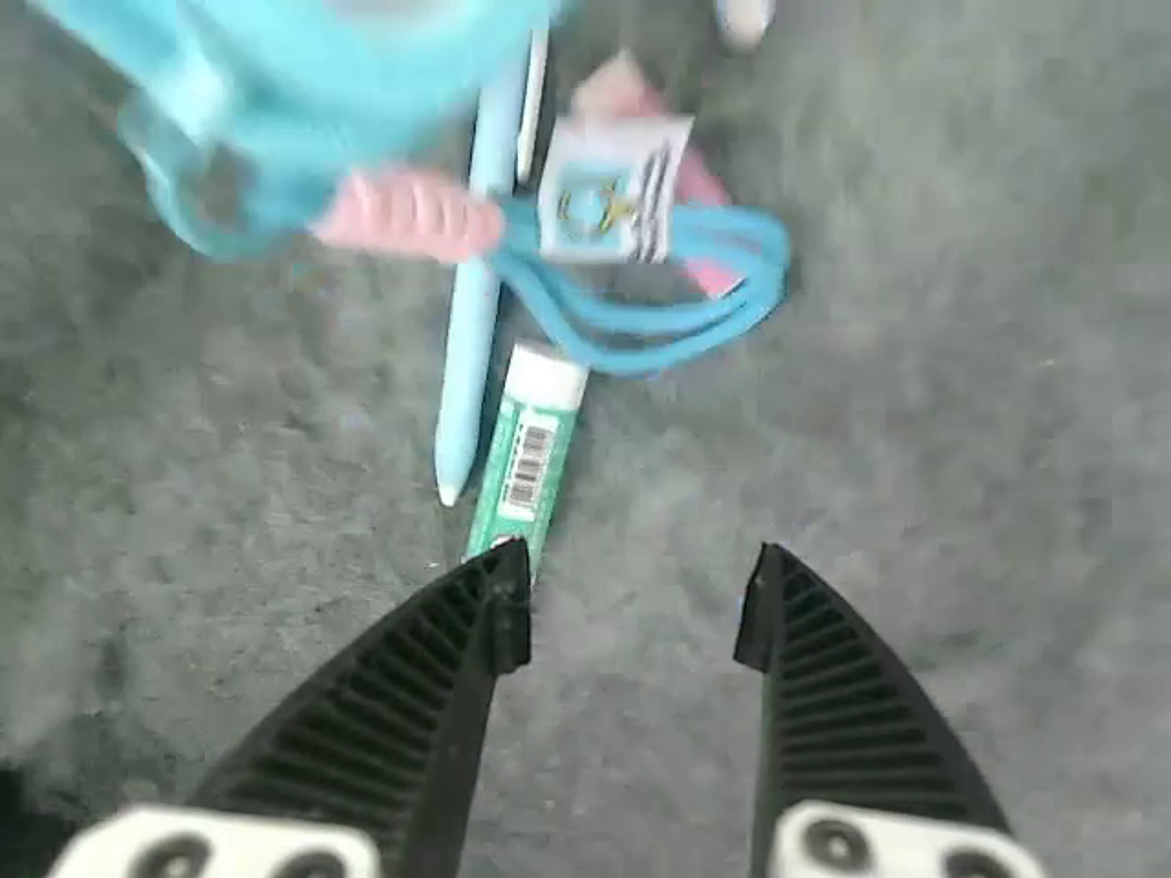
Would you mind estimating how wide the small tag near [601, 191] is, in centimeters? around 3.4 centimeters
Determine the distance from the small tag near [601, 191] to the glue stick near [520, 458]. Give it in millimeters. around 73 millimeters
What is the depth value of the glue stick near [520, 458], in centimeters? around 22.6 centimeters
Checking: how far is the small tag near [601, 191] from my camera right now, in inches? around 8.2 inches
